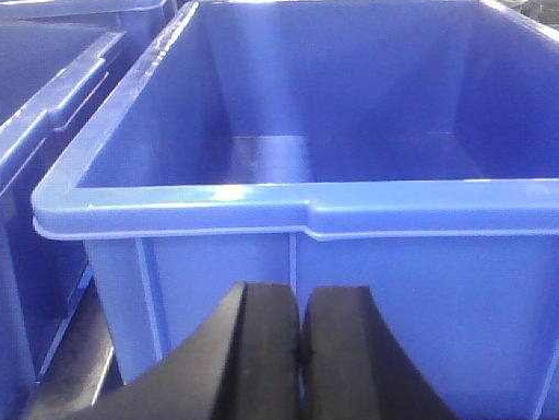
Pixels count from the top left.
- the point at [341, 366] camera distance: 9 cm.
- camera-to-point at [59, 151] distance: 35 cm.
- farther from lens, the point at [51, 207] or the point at [294, 317]: The point at [51, 207].
- the point at [222, 219] range from camera: 23 cm.
- the point at [343, 363] depth value: 9 cm.
- range to the point at [473, 73]: 62 cm.
